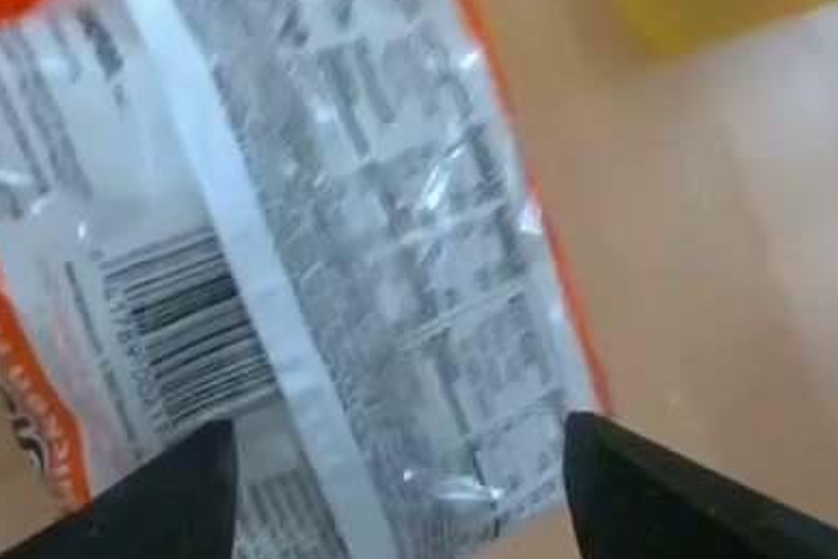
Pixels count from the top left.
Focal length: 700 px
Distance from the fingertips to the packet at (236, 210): 46 mm.
